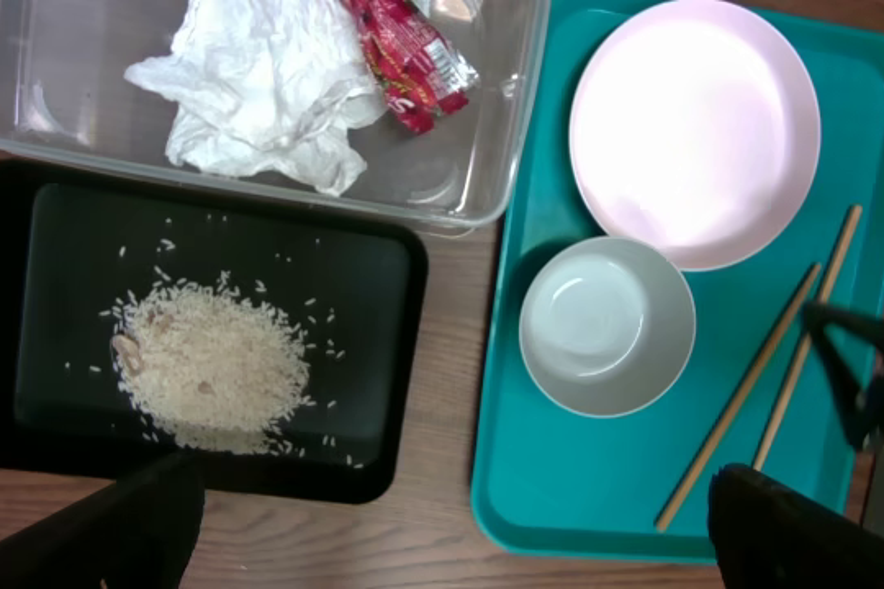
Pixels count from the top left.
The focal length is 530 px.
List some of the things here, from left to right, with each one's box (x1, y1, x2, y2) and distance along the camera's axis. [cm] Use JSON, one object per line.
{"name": "white rice pile", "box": [113, 275, 313, 453], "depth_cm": 36.7}
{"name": "crumpled white tissue", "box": [124, 0, 386, 196], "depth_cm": 33.1}
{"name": "red snack wrapper", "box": [342, 0, 478, 134], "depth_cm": 33.9}
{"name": "white bowl", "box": [519, 237, 696, 417], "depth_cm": 39.2}
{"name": "white bowl", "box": [570, 0, 820, 270], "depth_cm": 38.8}
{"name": "wooden chopstick", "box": [655, 263, 820, 532], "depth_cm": 41.1}
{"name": "wooden chopstick", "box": [753, 205, 863, 471], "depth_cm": 41.1}

